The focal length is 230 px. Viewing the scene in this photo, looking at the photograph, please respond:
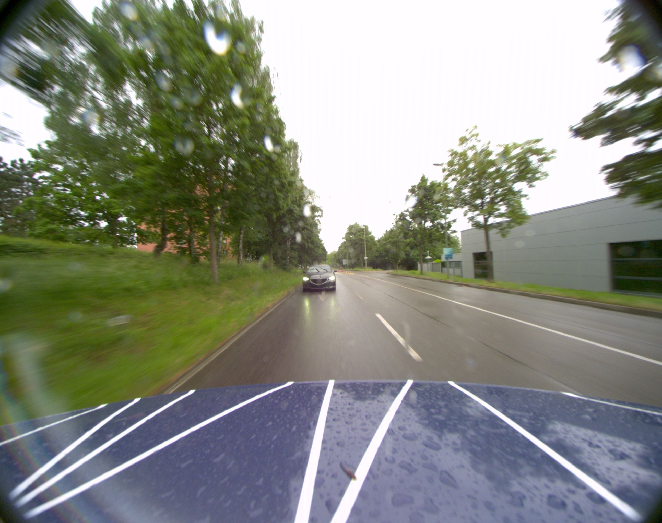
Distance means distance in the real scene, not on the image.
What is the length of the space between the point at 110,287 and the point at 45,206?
23.1 m

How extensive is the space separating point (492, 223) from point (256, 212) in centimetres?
1284

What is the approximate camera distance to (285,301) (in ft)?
33.8

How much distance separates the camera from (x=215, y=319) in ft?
24.8

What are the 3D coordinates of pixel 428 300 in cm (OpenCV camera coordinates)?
(396, 150, 958)

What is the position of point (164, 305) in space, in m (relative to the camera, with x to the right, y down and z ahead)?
(-5.23, 1.28, 7.26)

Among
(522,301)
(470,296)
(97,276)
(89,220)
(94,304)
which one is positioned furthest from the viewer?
(89,220)

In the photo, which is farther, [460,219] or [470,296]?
[460,219]

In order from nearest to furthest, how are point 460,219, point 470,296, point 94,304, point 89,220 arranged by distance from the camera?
point 94,304 → point 470,296 → point 460,219 → point 89,220

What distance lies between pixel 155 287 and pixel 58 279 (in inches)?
97.3

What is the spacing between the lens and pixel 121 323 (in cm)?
553

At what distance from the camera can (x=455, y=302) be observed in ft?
30.0

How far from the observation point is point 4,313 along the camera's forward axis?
4.36 metres

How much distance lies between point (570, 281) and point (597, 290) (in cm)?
162

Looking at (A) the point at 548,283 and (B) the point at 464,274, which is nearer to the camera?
(A) the point at 548,283

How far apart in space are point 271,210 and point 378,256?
182 feet

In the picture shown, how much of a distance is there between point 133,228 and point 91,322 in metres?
30.9

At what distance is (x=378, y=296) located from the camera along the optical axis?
36.2 feet

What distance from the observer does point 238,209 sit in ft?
41.4

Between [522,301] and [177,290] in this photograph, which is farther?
[522,301]

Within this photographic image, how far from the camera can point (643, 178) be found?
6229mm

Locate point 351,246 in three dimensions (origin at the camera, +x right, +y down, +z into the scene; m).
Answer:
(4.37, -4.14, 54.04)

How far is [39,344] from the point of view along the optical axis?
160 inches
